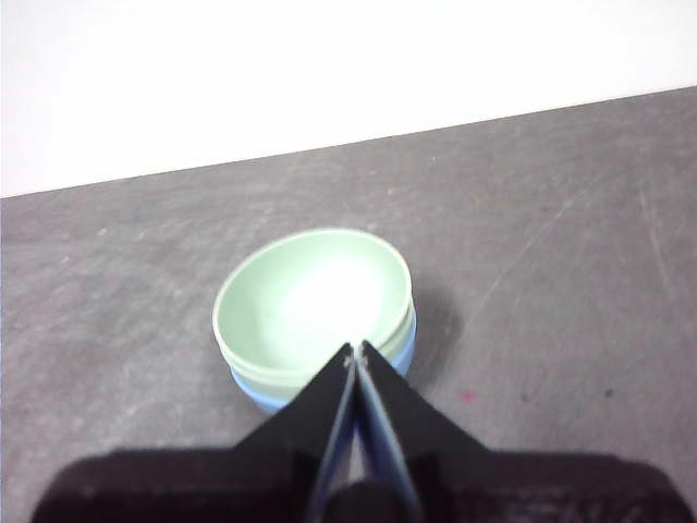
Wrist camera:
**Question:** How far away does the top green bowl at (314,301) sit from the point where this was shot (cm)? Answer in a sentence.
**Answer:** Along the camera's viewing axis, the top green bowl at (314,301) is 40.0 centimeters out.

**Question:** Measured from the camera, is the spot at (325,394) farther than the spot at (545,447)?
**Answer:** No.

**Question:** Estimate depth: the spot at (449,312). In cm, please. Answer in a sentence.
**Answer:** The depth of the spot at (449,312) is 41.8 centimeters.

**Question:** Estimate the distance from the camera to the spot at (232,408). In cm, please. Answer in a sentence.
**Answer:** The distance between the camera and the spot at (232,408) comes out to 38.2 centimeters.

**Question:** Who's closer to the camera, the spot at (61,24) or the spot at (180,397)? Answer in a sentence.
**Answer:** Of the spot at (61,24) and the spot at (180,397), the one in front from the camera's view is the spot at (180,397).

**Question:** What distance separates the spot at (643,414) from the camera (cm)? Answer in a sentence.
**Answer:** The distance from the camera to the spot at (643,414) is 30.6 centimeters.

